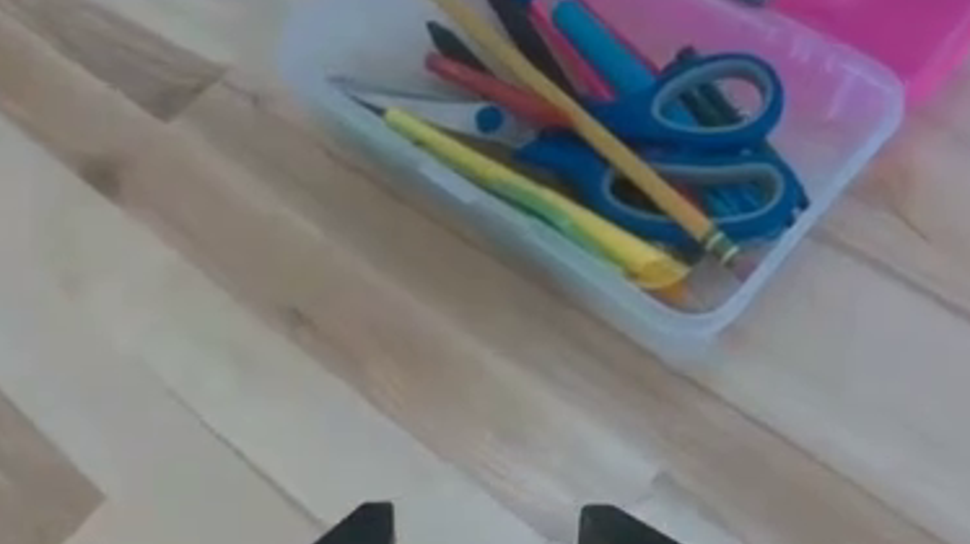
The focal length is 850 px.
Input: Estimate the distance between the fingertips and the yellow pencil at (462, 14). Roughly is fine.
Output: 29 centimeters
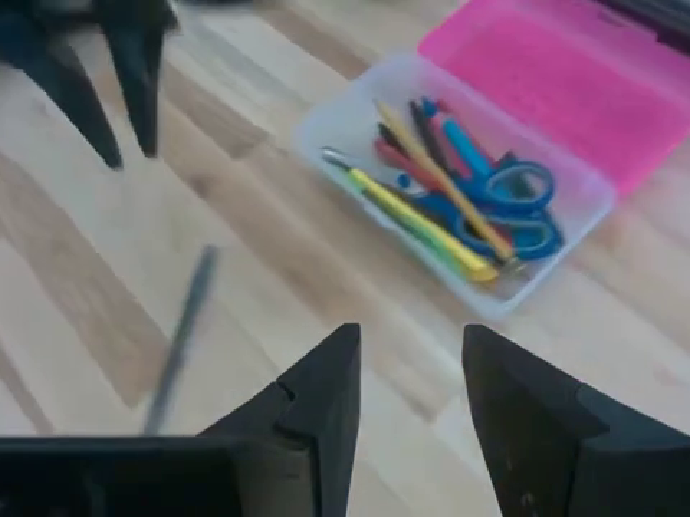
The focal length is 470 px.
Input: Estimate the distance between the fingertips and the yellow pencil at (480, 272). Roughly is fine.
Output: 22 centimeters
